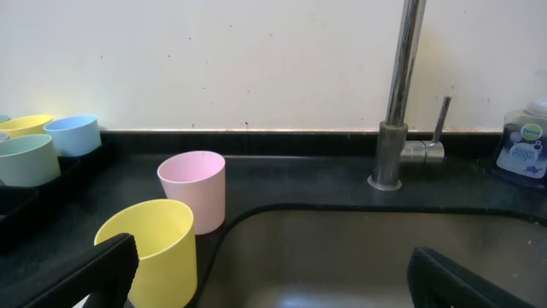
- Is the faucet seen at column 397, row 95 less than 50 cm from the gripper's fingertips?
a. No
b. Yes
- b
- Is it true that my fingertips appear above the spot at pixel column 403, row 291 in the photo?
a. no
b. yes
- b
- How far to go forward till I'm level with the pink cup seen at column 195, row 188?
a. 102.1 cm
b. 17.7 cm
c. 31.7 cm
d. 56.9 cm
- b
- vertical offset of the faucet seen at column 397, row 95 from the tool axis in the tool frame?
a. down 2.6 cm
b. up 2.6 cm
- a
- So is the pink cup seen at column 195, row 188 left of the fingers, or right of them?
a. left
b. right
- a
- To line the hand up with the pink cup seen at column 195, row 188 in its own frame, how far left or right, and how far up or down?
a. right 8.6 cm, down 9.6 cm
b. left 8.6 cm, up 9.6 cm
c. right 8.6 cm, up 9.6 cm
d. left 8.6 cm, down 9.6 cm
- d
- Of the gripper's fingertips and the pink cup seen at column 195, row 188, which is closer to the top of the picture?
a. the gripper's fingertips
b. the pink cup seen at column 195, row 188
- b
